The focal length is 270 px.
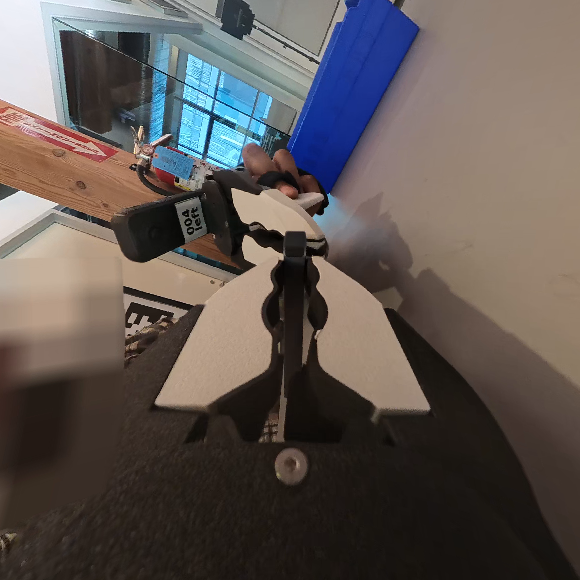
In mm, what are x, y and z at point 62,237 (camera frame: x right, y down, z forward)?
(-1859, -432, 2228)

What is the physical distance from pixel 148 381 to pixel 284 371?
0.322 feet

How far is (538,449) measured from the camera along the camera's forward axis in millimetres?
104

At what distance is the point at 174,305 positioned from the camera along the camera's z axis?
40.39 inches

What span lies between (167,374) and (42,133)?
1.082 m

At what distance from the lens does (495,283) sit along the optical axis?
0.141 meters

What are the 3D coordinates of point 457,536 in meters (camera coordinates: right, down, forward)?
(0.026, 0.038, 0.043)

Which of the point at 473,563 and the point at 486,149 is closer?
the point at 473,563

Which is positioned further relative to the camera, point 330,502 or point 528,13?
point 528,13

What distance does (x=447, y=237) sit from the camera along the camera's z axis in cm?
18.5

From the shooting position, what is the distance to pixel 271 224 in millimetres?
192

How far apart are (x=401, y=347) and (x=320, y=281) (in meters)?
0.040

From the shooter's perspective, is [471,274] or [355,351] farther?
[471,274]

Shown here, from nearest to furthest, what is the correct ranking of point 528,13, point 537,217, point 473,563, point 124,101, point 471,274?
point 473,563, point 537,217, point 471,274, point 528,13, point 124,101

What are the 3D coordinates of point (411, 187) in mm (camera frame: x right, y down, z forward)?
(116, -97, 250)

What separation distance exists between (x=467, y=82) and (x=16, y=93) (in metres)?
2.886

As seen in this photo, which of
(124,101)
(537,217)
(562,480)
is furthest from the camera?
(124,101)

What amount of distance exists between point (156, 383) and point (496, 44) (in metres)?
0.320

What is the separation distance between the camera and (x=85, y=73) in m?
1.855

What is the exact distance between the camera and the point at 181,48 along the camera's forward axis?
3.752 meters

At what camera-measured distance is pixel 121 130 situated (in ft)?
7.211

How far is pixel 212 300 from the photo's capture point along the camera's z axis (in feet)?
0.319

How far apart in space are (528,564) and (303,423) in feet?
0.440
